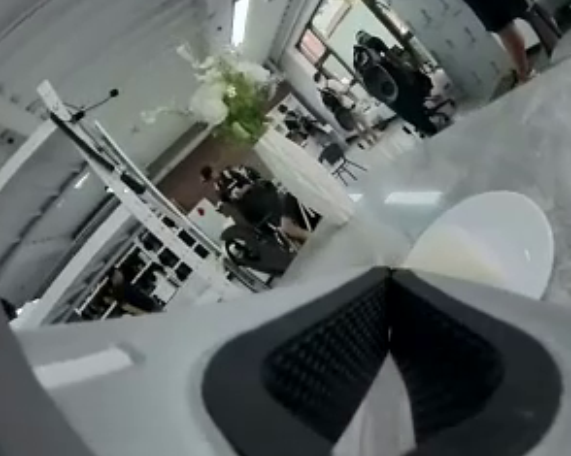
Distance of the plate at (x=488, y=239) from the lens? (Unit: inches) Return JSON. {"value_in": 8.5}
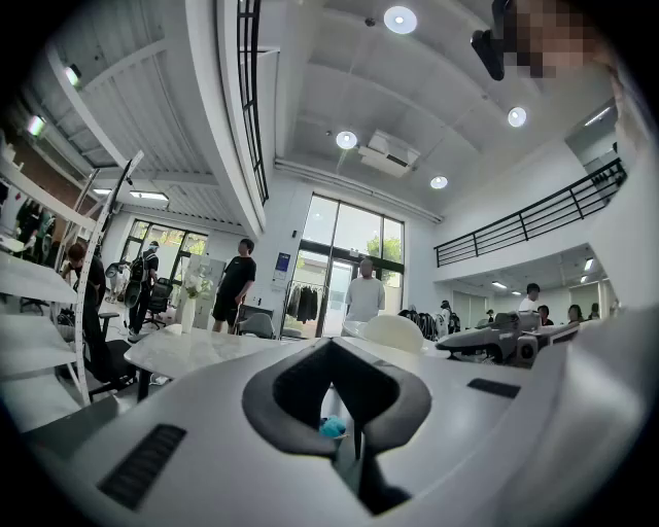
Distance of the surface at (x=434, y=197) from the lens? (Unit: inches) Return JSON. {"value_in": 203.4}
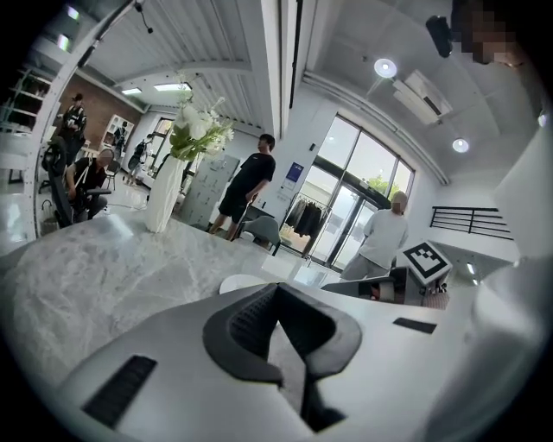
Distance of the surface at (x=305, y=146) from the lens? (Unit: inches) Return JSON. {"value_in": 120.0}
